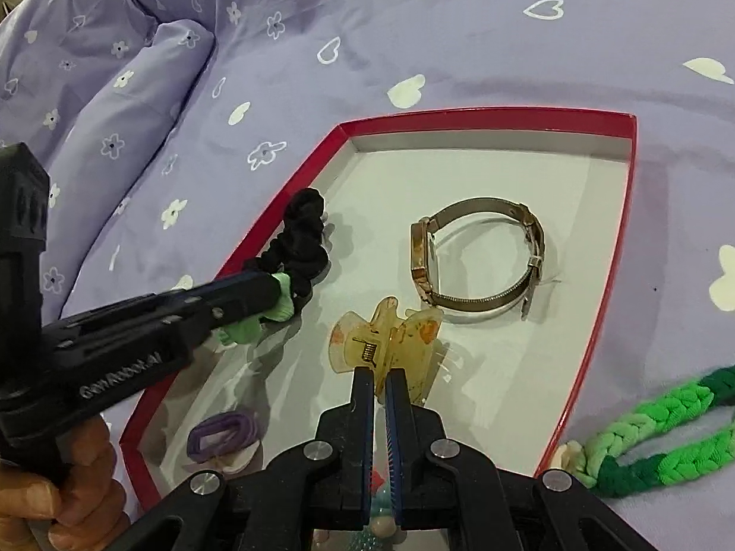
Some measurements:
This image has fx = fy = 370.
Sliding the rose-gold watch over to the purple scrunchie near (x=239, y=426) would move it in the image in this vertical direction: down.
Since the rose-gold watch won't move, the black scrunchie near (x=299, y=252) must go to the right in the image to meet it.
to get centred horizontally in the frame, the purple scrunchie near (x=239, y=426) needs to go right.
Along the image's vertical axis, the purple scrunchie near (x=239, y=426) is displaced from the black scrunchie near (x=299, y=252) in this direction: down.
